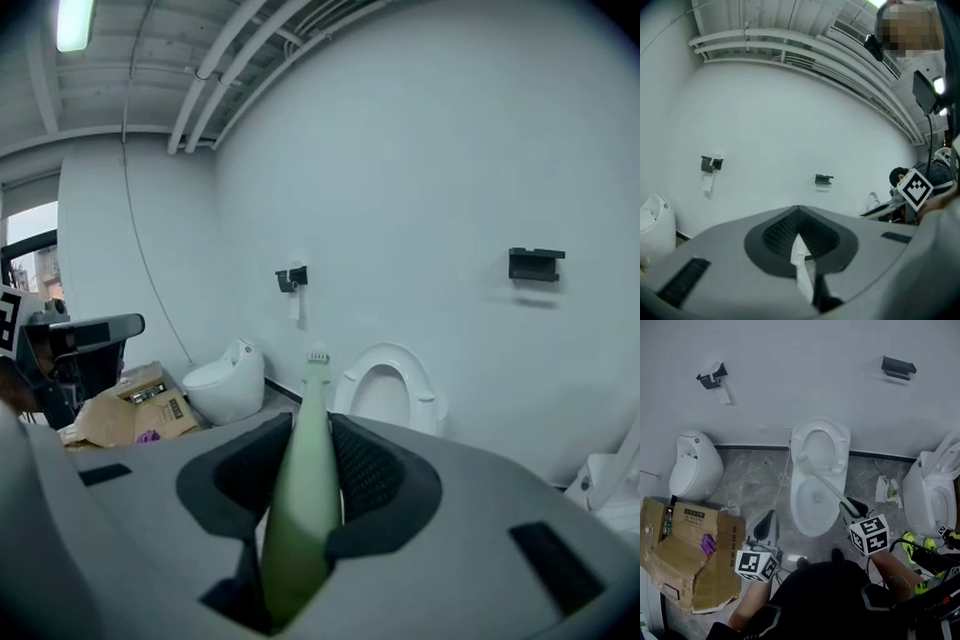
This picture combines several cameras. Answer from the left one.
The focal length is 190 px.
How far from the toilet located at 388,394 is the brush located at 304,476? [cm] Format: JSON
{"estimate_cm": 59.8}
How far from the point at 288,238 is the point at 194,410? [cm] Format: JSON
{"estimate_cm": 170.3}
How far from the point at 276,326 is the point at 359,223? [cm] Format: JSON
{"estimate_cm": 96.7}
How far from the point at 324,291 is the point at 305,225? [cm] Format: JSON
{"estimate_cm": 39.7}
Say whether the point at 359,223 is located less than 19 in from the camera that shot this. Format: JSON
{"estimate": false}
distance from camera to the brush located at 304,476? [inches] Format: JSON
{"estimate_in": 2.9}
